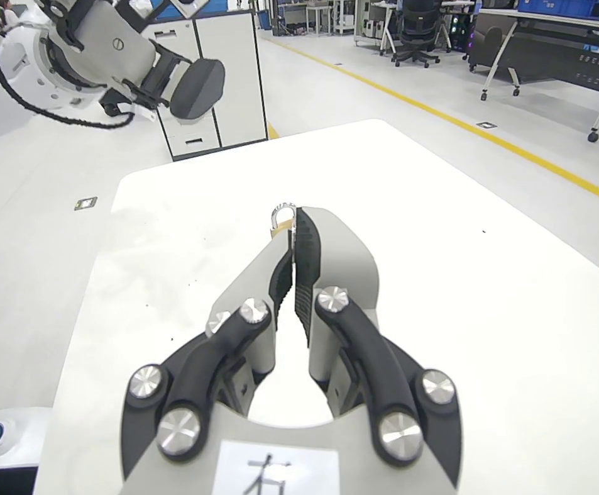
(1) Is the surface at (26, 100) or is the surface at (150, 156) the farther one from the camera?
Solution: The surface at (150, 156).
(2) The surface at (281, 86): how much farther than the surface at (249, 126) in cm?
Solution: I'd say 157 centimeters.
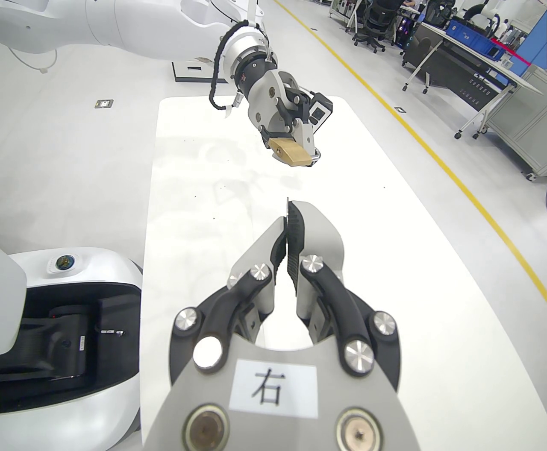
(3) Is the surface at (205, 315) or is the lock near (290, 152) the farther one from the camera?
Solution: The lock near (290, 152).
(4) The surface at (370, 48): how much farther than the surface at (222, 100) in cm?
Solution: I'd say 307 centimeters.
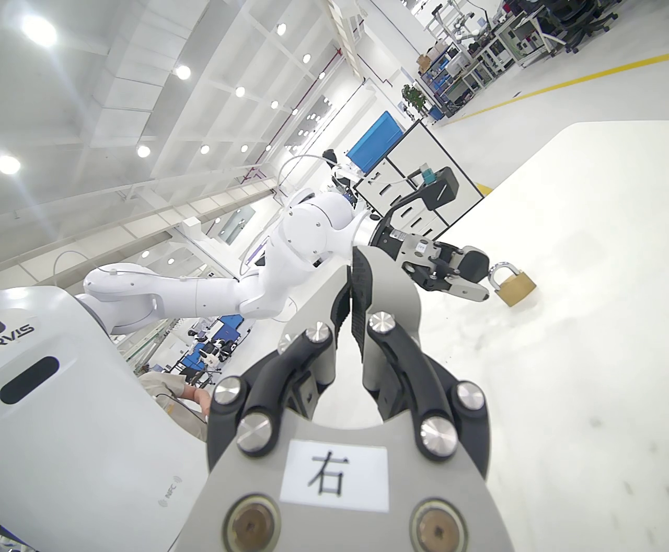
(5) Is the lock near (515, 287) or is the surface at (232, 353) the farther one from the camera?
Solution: The surface at (232, 353).
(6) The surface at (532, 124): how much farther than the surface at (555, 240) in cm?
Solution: I'd say 226 centimeters.
